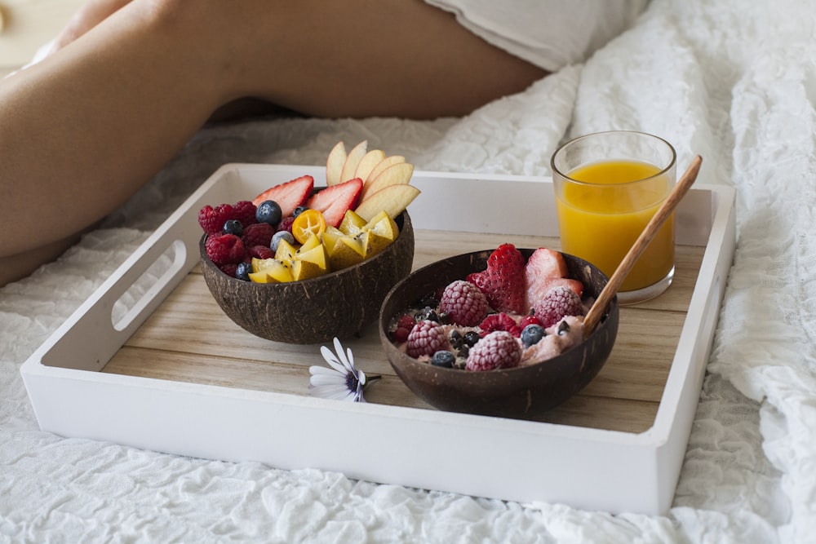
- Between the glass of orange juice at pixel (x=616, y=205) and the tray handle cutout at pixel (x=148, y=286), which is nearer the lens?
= glass of orange juice
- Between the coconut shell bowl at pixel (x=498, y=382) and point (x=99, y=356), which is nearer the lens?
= coconut shell bowl at pixel (x=498, y=382)
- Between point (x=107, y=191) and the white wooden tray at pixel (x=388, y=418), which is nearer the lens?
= white wooden tray at pixel (x=388, y=418)
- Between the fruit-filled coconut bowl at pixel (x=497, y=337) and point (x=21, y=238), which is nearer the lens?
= fruit-filled coconut bowl at pixel (x=497, y=337)
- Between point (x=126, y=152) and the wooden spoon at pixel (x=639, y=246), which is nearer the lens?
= wooden spoon at pixel (x=639, y=246)
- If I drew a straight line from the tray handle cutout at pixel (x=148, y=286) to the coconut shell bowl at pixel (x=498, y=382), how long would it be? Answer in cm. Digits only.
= 36.0
